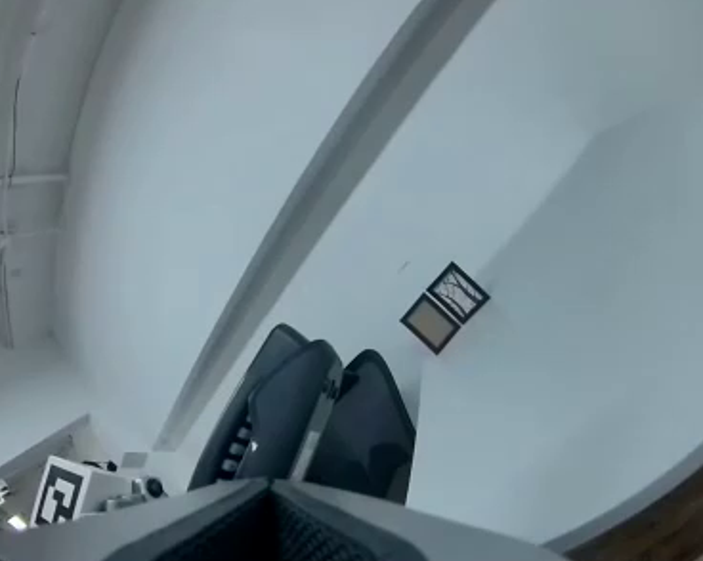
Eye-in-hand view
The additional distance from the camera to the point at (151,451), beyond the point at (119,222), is thirty-nine centimetres.
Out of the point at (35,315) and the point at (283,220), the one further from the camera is the point at (35,315).
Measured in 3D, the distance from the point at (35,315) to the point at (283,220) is two hundred thirty-nine centimetres.
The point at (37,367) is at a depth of one hundred forty-five centimetres.
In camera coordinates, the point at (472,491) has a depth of twenty-nine centimetres.
